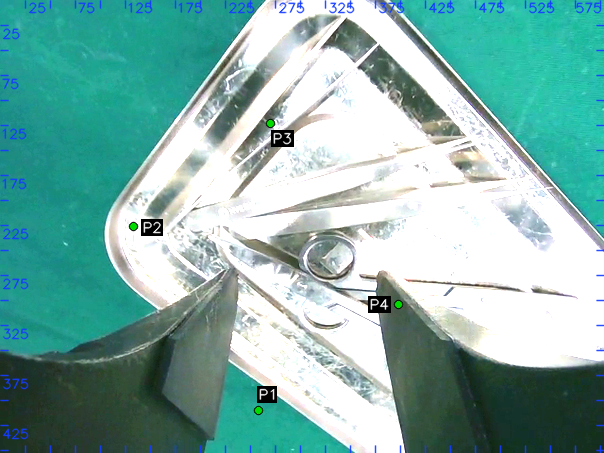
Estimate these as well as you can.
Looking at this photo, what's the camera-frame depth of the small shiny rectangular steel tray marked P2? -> It's about 170 millimetres away.
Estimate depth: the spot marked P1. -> The camera is 211 millimetres from the spot marked P1.
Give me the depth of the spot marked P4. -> 112 millimetres from the camera.
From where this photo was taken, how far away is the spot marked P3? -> Close to 153 millimetres.
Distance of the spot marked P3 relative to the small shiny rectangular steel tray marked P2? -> About 80 millimetres, straight-line.
